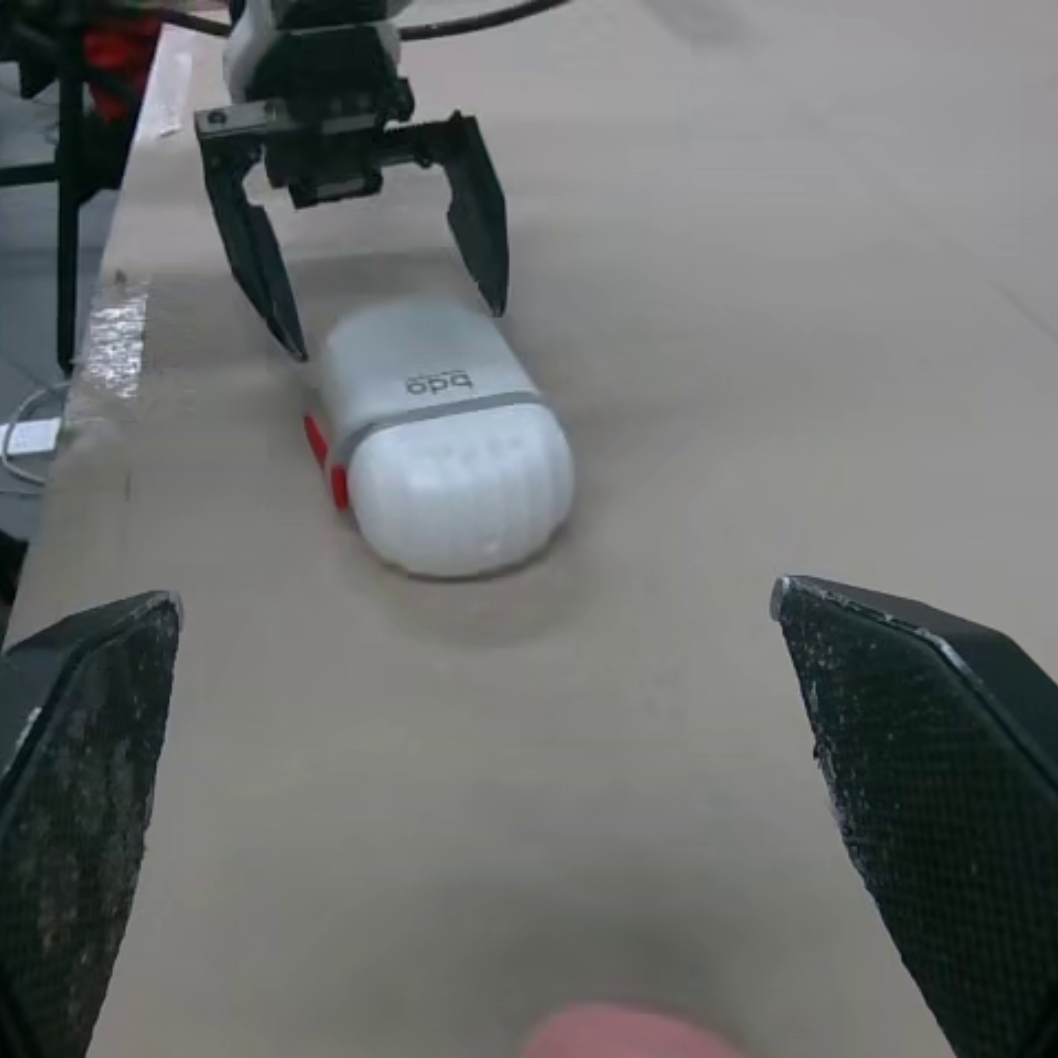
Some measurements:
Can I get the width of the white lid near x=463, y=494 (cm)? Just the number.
6.2
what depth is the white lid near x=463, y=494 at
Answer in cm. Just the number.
23.5
